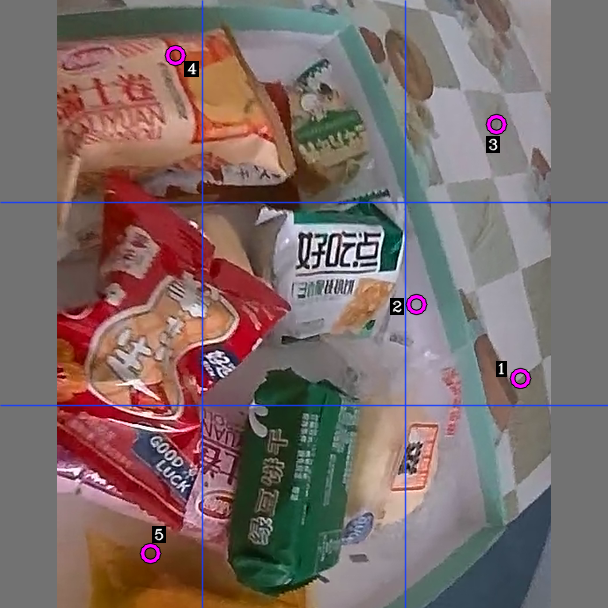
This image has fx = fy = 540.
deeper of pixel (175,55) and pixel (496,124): Pixel (496,124)
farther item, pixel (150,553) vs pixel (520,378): Pixel (520,378)
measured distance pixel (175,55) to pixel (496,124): 29.7cm
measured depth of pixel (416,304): 28.8cm
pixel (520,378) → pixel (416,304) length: 11.5cm
